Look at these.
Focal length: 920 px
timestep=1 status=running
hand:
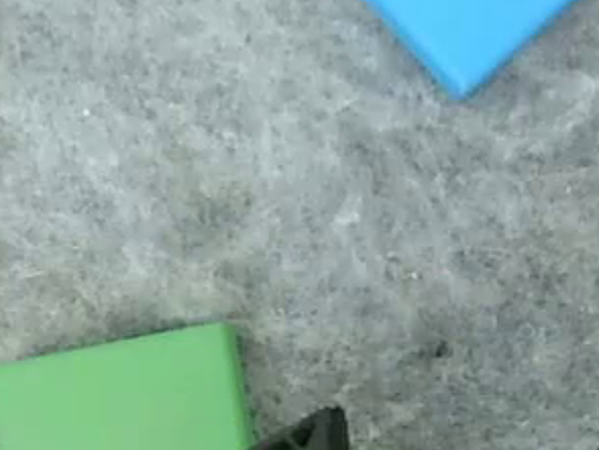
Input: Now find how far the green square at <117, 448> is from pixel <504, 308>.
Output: 6.3 centimetres
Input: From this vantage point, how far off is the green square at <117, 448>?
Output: 13.5 centimetres
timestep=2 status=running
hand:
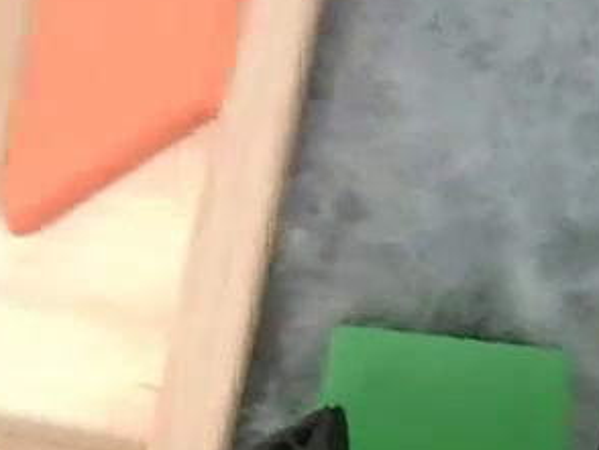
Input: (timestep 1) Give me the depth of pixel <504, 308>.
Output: 14.5 centimetres
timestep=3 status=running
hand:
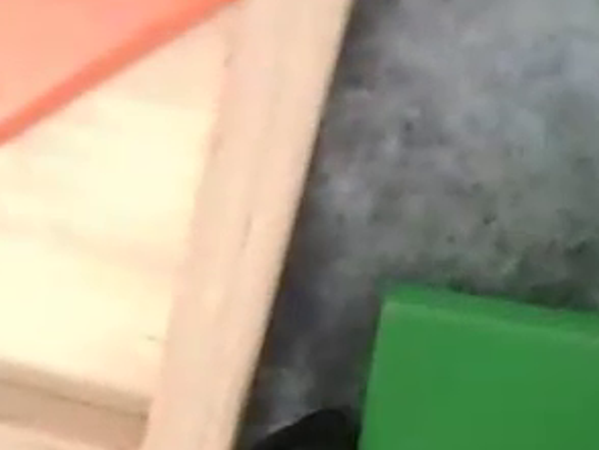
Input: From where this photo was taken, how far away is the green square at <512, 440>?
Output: 10.5 centimetres
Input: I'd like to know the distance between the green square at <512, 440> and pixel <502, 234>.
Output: 2.5 centimetres
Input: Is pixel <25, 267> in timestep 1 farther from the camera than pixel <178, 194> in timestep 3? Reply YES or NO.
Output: YES
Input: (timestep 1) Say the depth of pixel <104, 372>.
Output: 13.6 centimetres
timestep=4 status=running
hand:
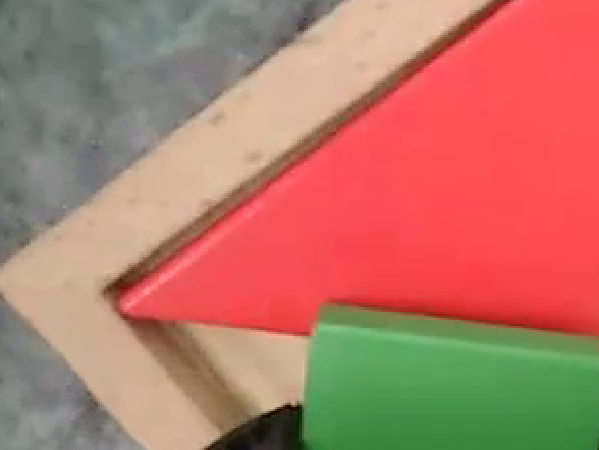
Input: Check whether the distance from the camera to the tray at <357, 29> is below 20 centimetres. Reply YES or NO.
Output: YES
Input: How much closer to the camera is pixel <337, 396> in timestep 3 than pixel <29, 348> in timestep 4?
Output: 2.1 centimetres
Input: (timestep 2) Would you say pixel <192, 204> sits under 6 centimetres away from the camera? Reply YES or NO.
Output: NO
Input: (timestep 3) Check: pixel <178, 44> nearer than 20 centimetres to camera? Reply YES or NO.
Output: YES
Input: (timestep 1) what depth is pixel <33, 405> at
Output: 13.7 centimetres
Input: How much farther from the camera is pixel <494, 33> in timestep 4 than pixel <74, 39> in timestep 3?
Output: 2.1 centimetres
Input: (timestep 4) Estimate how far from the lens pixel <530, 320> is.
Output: 12.8 centimetres
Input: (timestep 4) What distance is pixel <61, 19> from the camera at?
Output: 13.3 centimetres
